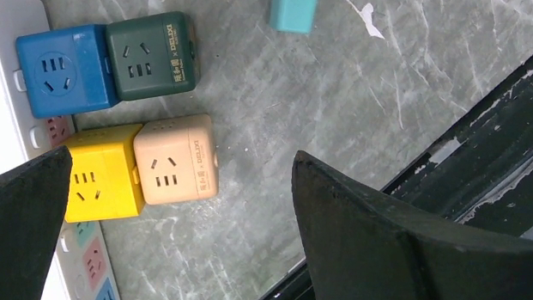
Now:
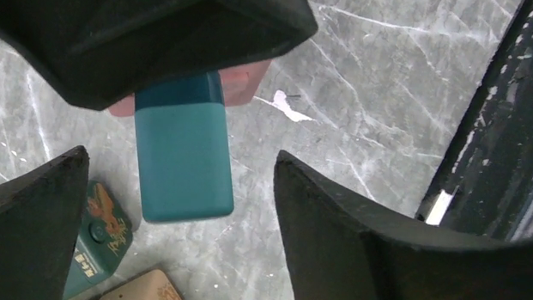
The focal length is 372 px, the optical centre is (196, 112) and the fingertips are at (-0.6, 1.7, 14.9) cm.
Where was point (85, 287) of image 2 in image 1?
[163, 92]
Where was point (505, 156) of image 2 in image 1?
[512, 129]
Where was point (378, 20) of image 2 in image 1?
out of view
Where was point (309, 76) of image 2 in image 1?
[398, 1]
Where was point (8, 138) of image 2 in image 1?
out of view
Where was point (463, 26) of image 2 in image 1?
out of view
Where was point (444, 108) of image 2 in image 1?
[487, 72]
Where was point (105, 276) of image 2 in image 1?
[188, 87]
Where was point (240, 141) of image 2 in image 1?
[320, 34]
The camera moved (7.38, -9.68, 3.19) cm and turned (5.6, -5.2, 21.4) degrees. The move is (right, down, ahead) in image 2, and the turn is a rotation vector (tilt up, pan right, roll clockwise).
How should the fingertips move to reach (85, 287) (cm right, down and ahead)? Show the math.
In image 1: (163, 92)
Lens distortion: small
Without the rotation = (163, 92) rotated by (-5.6, 5.2, -21.4) degrees = (198, 135)
Parallax in y = 135 - 287 = -152 px
Pixels from centre = 135 - 112 = 23 px
Depth = (focal length * move down - pixels from centre * move ahead) / parallax = (372 * (-9.68) - 23 * 3.19) / (-152) = (-3600.96 - 73.37) / (-152) = -3674.33 / (-152) = 24.2 cm
Right of the camera = (x - centre x) * depth / focal length = (85 - 196) * 24.2 / 372 = -7.2 cm
Down from the camera = (y - centre y) * depth / focal length = (287 - 112) * 24.2 / 372 = 11.4 cm
From the fingertips = (right, down, depth) - fingertips = (-7.2, 11.4, 24.2) - (-0.6, 1.7, 14.9) = (-6.6, 9.7, 9.3) cm
If I closed now, would that point be between the fingertips? no
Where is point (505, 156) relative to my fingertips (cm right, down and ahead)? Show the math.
In image 1: (512, 129)
Lens distortion: small
Without the rotation = (512, 129) rotated by (-5.6, 5.2, -21.4) degrees = (562, 35)
Parallax in y = 35 - 156 = -121 px
Pixels from centre = 35 - 112 = -77 px
Depth = (focal length * move down - pixels from centre * move ahead) / parallax = (372 * (-9.68) - (-77) * 3.19) / (-121) = (-3600.96 - (-245.63)) / (-121) = -3355.33 / (-121) = 27.7 cm
Right of the camera ~ 23.3 cm
Down from the camera ~ 3.4 cm
From the fingertips = (right, down, depth) - fingertips = (23.3, 3.4, 27.7) - (-0.6, 1.7, 14.9) = (23.9, 1.7, 12.8) cm
If I closed now, would that point be between the fingertips? no
